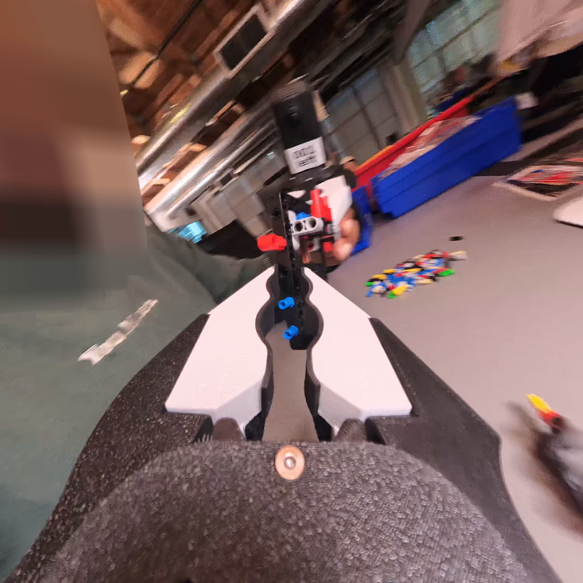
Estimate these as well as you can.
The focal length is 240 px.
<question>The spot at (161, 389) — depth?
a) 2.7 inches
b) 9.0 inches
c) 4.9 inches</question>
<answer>a) 2.7 inches</answer>
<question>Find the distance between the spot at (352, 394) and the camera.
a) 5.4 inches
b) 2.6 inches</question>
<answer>b) 2.6 inches</answer>
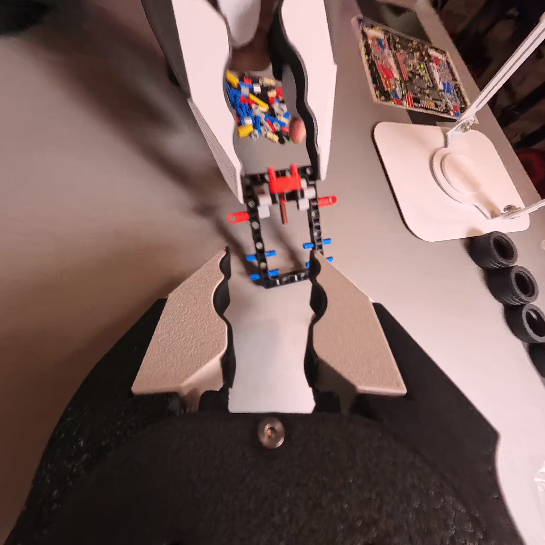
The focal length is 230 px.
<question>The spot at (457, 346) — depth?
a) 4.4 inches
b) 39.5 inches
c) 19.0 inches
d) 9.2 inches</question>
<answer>d) 9.2 inches</answer>
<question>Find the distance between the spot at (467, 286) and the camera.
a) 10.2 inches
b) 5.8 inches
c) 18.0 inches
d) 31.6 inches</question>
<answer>a) 10.2 inches</answer>
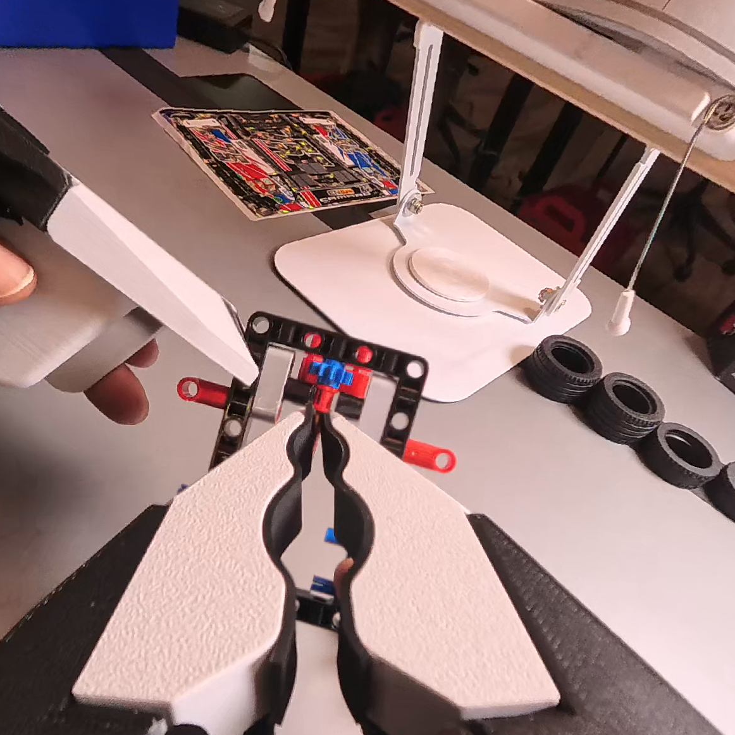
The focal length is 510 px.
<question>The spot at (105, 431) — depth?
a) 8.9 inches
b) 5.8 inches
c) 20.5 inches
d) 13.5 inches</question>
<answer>a) 8.9 inches</answer>
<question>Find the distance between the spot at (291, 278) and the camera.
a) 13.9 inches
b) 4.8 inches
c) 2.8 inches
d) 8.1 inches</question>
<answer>a) 13.9 inches</answer>
